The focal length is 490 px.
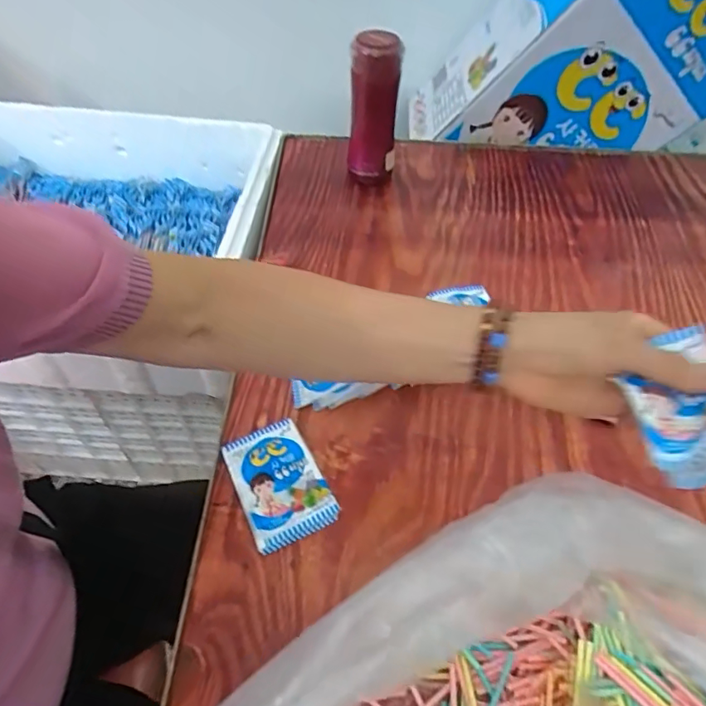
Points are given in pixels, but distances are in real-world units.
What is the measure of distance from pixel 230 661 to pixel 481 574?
197 millimetres

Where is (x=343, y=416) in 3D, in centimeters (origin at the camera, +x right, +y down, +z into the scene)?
(-1.0, 6.3, 48.3)

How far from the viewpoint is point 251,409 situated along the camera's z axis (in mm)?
481

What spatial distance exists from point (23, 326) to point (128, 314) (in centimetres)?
5.2

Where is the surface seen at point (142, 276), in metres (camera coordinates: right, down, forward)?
(-0.125, -0.045, 0.292)

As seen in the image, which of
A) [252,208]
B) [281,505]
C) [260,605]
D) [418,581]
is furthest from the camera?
[252,208]

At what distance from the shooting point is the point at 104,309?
27.7 centimetres

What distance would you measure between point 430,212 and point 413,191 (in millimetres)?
78

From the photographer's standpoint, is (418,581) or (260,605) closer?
(418,581)

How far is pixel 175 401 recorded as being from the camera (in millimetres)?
825

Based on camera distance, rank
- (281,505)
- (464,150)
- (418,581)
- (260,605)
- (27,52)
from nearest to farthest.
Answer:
(418,581) < (260,605) < (281,505) < (464,150) < (27,52)

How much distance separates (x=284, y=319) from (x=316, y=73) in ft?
1.796

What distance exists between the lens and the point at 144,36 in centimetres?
90.3

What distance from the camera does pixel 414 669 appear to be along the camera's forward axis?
0.264 metres

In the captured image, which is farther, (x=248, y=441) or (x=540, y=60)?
(x=540, y=60)

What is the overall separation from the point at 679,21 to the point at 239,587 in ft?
3.049

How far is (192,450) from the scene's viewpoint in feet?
3.177

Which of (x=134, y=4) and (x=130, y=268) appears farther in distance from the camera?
(x=134, y=4)

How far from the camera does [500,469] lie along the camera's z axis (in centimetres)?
45.7

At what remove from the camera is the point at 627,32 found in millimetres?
715

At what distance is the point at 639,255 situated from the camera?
0.641 m

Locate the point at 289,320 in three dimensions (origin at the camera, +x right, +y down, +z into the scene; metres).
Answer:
(-0.044, -0.022, 0.338)

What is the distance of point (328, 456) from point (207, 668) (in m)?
0.185
